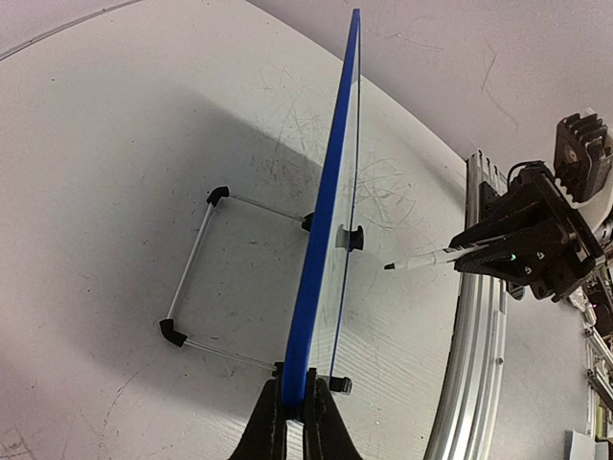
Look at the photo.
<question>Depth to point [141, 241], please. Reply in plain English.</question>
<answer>The range from the camera to point [141, 241] is 27 centimeters.</answer>
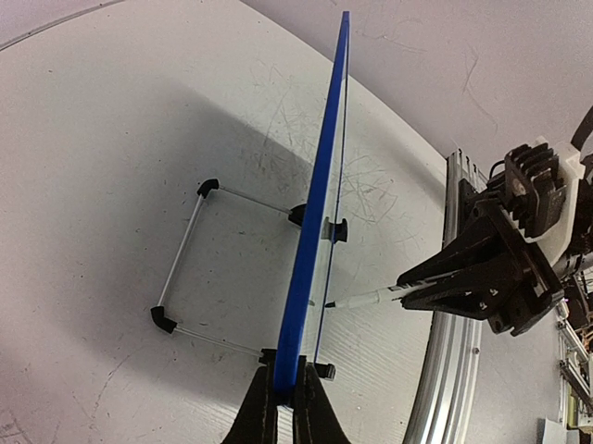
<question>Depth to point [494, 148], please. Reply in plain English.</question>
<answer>The range from the camera to point [494, 148] is 62 centimeters.</answer>
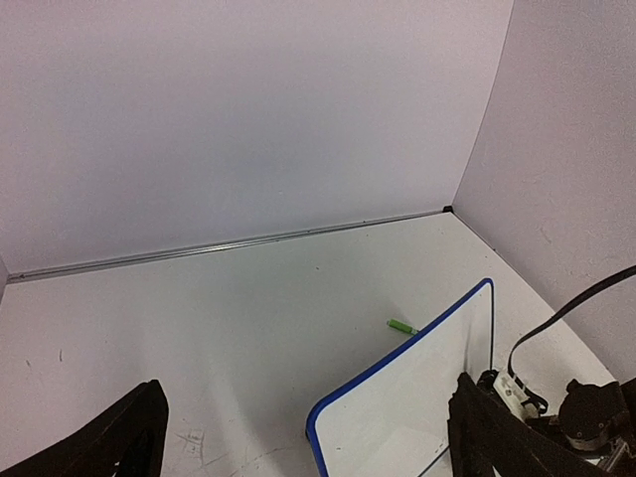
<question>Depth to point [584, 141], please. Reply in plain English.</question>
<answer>The range from the camera to point [584, 141] is 53 centimeters.</answer>
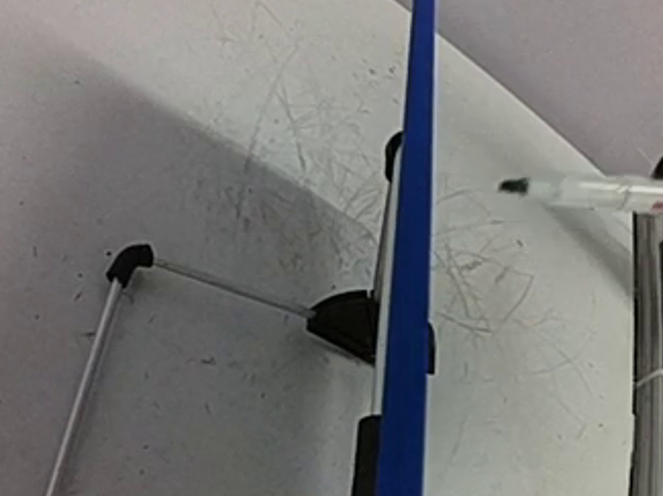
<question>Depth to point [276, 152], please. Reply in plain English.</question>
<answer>The range from the camera to point [276, 152] is 43 centimeters.</answer>
